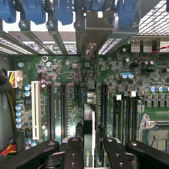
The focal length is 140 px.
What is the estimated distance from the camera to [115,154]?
0.274 feet

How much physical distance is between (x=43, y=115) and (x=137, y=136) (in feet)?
0.50

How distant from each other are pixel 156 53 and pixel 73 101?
14.0 centimetres

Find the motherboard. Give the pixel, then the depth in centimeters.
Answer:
(65,70), 21.2 centimeters

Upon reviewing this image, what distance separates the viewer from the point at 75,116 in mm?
215

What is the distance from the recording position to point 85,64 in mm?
212

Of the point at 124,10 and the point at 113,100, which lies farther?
the point at 113,100

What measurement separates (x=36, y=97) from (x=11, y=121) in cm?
5.6

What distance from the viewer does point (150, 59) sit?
8.46 inches

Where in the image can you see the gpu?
(88, 118)

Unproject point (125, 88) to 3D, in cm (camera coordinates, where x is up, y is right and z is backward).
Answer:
(-0.6, 6.4, -21.6)

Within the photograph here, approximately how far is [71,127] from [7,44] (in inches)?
5.69

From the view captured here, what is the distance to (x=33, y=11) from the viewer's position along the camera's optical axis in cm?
8.8

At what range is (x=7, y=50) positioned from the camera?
0.17m

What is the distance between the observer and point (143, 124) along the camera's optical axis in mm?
219

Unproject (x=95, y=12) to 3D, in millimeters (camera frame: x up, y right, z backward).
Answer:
(52, 8, -100)

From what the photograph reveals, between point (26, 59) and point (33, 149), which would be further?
point (26, 59)

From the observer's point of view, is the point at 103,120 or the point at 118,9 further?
the point at 103,120

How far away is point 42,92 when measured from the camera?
0.21 metres
